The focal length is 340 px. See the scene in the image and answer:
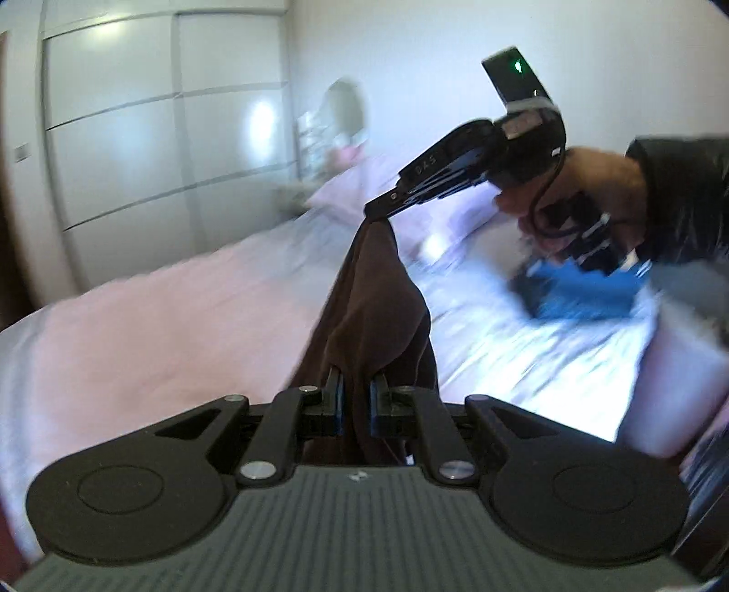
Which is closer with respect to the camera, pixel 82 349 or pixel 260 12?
pixel 82 349

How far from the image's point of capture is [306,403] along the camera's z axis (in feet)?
0.332

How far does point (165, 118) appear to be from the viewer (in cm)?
151.1

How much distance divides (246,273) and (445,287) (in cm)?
59.3

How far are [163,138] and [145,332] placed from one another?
139.9cm

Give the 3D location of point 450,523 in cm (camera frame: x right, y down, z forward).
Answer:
(1.5, 3.8, 4.6)

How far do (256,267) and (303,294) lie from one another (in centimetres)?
25.0

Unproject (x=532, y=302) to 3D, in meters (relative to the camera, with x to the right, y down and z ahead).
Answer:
(0.422, 0.016, 0.757)

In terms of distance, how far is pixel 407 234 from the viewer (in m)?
1.055

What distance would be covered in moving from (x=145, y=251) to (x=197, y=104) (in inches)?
36.35

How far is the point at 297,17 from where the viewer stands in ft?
5.347

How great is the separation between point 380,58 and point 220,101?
982 mm

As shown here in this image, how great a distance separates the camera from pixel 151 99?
1408mm

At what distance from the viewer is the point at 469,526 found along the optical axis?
1.78 inches

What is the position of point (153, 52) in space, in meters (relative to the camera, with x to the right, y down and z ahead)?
(-1.175, -1.388, 1.288)

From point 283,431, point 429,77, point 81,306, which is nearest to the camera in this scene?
point 283,431

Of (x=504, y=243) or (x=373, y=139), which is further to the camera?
(x=373, y=139)

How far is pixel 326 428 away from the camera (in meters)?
0.100

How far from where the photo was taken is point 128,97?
1.310 m

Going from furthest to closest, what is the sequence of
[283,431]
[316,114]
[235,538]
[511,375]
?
[316,114], [511,375], [283,431], [235,538]

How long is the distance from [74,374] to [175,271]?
54.3 cm

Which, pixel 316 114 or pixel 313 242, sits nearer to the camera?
pixel 313 242

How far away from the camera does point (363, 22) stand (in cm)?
138.8
